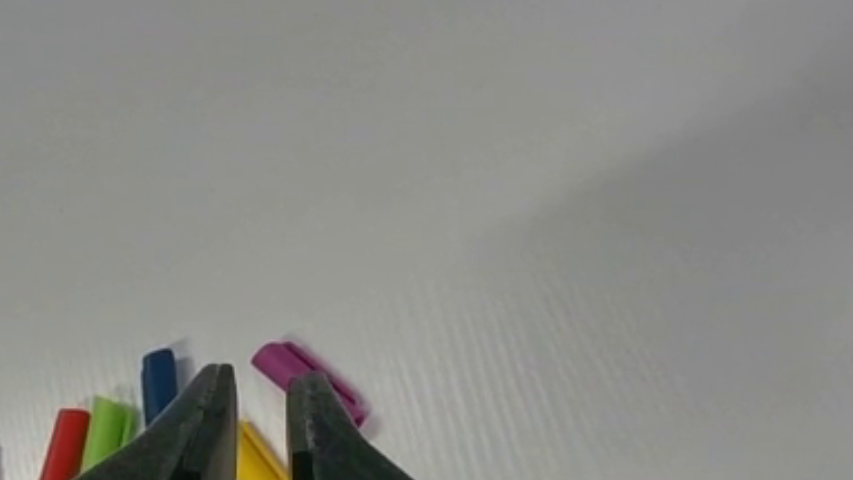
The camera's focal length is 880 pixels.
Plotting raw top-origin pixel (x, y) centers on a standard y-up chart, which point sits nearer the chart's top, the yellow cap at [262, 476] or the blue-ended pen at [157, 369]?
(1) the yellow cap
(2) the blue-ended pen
(1)
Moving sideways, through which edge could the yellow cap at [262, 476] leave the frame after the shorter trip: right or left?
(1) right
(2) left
(2)
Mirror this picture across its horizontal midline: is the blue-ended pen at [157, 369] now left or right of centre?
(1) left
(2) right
(1)
